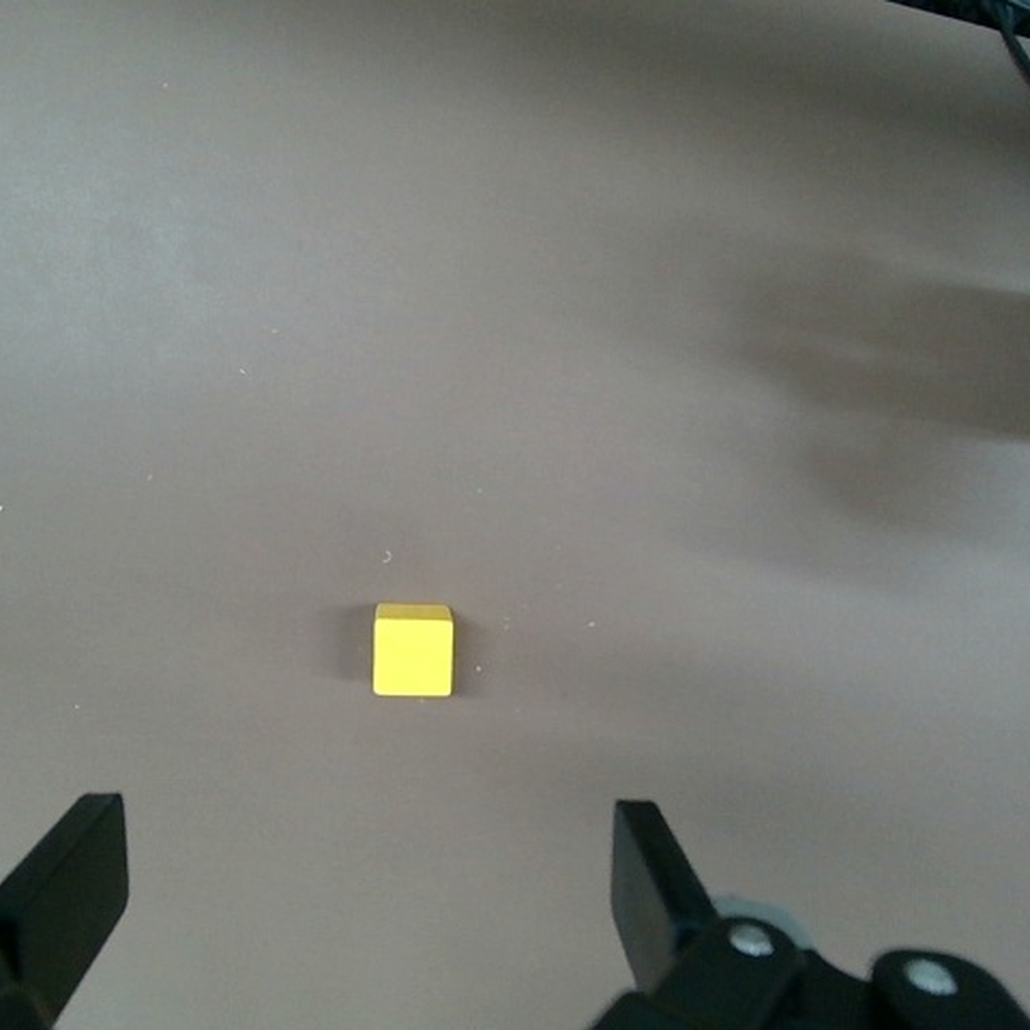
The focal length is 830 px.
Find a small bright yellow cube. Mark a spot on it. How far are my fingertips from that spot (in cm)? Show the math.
Where the fingertips would meet: pixel (377, 820), depth ≈ 16.4 cm
Small bright yellow cube: pixel (415, 634), depth ≈ 52.4 cm
Forward = object depth - fingertip depth = 52.4 - 16.4 = 36.0 cm
Right of the fingertips ≈ 0.0 cm
Down from the fingertips ≈ 1.3 cm
Straight-line distance = √(forward² + right² + down²) = √(36.0² + 0.0² + 1.3²) = 36.0 cm
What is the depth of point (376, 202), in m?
0.545
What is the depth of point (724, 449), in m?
0.562
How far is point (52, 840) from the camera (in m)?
0.131
